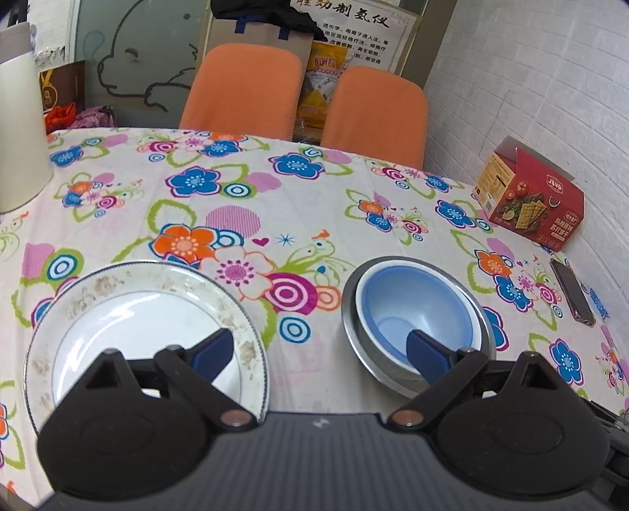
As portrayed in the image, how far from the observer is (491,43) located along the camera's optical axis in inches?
27.80

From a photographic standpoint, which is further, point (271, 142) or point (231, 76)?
point (231, 76)

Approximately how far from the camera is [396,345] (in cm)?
24.8

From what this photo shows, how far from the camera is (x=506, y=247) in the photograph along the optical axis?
44.7 centimetres

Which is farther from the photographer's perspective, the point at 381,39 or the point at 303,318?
the point at 381,39

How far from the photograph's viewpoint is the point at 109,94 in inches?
41.68

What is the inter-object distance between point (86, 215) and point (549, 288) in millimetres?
696

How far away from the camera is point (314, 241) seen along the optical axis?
1.067ft

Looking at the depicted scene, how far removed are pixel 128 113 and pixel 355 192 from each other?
59.20 inches

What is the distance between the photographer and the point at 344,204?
39.6 cm

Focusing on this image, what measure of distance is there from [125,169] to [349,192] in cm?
33.9

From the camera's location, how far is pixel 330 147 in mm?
905

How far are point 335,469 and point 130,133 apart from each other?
0.588 m

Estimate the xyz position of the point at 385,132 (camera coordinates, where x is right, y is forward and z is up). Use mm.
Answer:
(209, 918, 440)

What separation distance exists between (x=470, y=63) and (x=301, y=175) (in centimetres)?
97.8

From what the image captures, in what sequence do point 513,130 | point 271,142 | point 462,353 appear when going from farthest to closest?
point 513,130 → point 271,142 → point 462,353

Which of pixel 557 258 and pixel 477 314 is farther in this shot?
pixel 557 258

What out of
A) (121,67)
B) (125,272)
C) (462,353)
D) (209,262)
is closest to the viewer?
(462,353)

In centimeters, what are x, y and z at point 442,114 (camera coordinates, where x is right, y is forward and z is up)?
(50.2, 106.0, 62.7)

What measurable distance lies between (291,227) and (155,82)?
4.672 ft

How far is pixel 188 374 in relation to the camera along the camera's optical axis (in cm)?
7.5

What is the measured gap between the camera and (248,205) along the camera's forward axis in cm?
34.4

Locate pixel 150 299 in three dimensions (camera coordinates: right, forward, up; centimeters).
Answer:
(-13.4, 19.6, -2.9)
